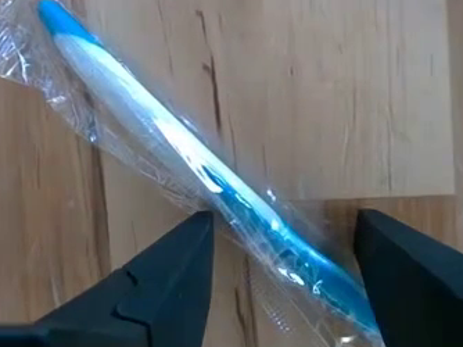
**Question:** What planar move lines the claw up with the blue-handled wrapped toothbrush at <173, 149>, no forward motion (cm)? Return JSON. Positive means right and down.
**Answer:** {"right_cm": -2.8, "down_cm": -1.9}

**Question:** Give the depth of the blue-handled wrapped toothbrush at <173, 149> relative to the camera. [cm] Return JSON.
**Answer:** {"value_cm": 10.4}

